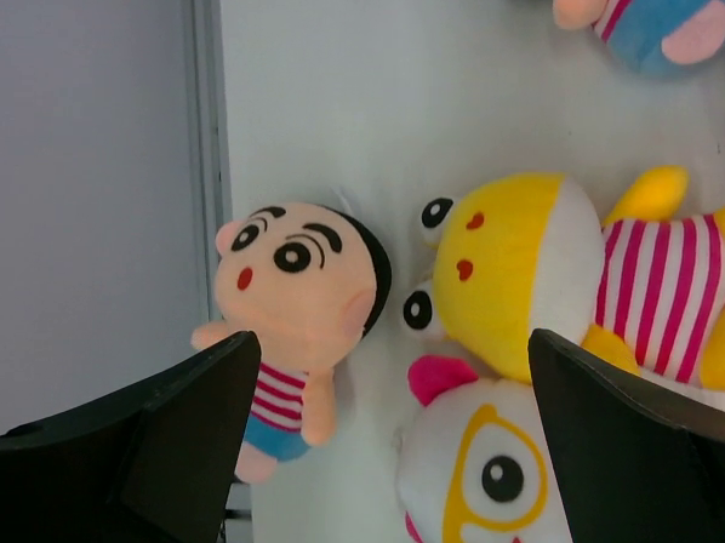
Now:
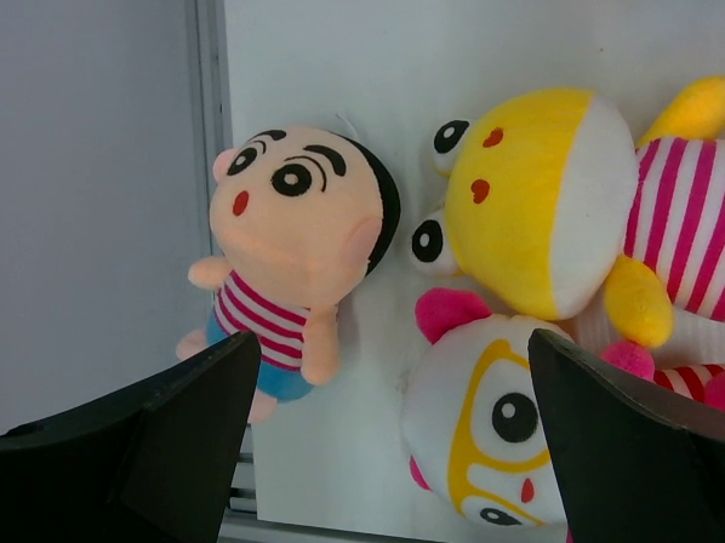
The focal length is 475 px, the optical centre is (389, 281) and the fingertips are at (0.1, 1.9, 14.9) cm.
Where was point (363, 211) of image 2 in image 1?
[358, 285]
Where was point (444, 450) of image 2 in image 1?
[438, 509]
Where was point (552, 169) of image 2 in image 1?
[528, 249]
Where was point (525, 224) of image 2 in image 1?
[506, 299]
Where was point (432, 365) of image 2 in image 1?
[425, 426]
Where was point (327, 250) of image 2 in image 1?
[325, 320]
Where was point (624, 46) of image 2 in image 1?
[590, 132]
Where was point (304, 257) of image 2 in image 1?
[304, 327]
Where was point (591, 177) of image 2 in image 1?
[562, 258]
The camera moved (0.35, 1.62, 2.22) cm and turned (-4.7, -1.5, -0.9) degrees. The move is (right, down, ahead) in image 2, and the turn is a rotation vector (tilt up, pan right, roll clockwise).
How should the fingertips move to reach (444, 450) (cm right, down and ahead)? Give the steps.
Match in image 1: (438, 509)
Lens distortion: small, but the shift is too small to rely on once the turn is undone
Estimated depth ≈ 22.1 cm
Right of the camera = (x - centre x) × depth / focal length = (444 - 389) × 22.1 / 475 = 2.6 cm
Down from the camera = (y - centre y) × depth / focal length = (450 - 281) × 22.1 / 475 = 7.9 cm
From the fingertips = (right, down, depth) - fingertips = (2.6, 7.9, 22.1) - (0.1, 1.9, 14.9) = (2.5, 6.0, 7.2) cm
Between the fingers? no
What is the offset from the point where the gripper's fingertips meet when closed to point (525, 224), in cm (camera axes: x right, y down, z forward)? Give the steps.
Match in image 1: (506, 299)
Lens distortion: small
Corrected for the turn = (506, 299) rotated by (4.7, 1.5, 0.9) degrees = (519, 262)
Shift in y = 262 - 224 = 38 px
Pixels from centre = 262 - 281 = -19 px
Depth = (focal length × move down - pixels from centre × move ahead) / shift = (475 × 1.62 - (-19) × 2.22) / 38 = (769.5 - (-42.18)) / 38 = 811.68 / 38 = 21.4 cm
Right of the camera = (x - centre x) × depth / focal length = (525 - 389) × 21.4 / 475 = 6.1 cm
Down from the camera = (y - centre y) × depth / focal length = (224 - 281) × 21.4 / 475 = -2.6 cm
From the fingertips = (right, down, depth) - fingertips = (6.1, -2.6, 21.4) - (0.1, 1.9, 14.9) = (6.0, -4.5, 6.5) cm
Between the fingers? no
